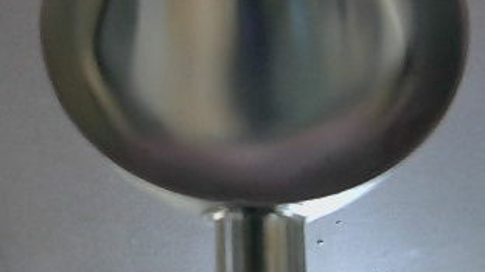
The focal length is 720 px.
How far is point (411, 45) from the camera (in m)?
0.13
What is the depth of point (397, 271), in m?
0.52
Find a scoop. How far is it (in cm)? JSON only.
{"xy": [252, 19], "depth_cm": 12.5}
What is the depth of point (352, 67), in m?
0.12
